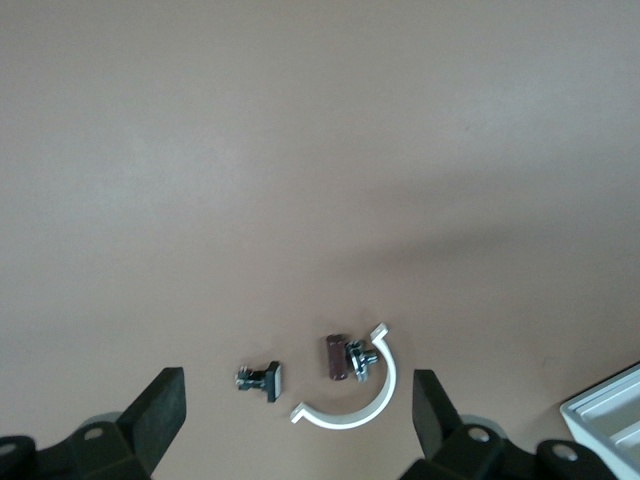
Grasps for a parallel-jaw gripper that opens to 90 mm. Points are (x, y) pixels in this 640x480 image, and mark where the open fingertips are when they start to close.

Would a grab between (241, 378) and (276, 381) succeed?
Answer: No

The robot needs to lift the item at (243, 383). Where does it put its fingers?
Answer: [[254, 363], [280, 399]]

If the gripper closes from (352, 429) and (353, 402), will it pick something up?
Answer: Yes

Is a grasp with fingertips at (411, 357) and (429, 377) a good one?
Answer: No

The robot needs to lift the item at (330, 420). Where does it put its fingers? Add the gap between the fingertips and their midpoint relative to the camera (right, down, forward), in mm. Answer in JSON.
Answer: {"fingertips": [[370, 387], [388, 408]], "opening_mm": 45, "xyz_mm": [87, 236, 594]}

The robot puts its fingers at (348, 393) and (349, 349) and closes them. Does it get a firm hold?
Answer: No

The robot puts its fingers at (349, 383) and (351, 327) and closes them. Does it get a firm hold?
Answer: Yes

